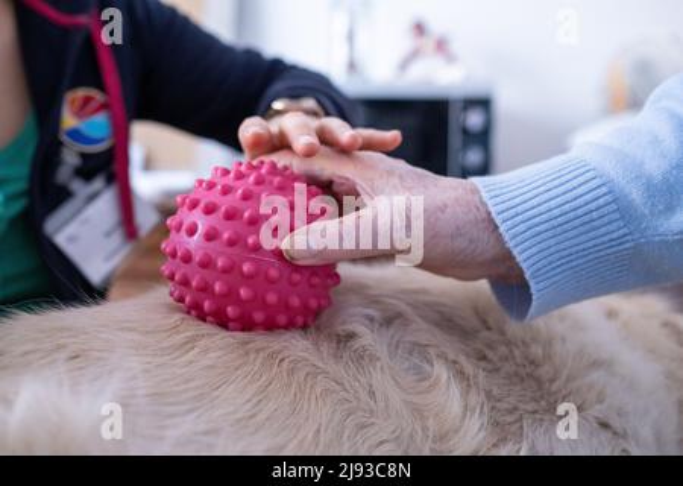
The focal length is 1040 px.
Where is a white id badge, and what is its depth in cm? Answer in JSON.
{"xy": [97, 230], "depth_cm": 92.8}
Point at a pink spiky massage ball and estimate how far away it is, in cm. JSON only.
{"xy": [240, 255], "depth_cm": 58.5}
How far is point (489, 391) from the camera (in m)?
0.625
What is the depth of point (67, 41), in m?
0.875
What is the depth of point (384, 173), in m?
0.654
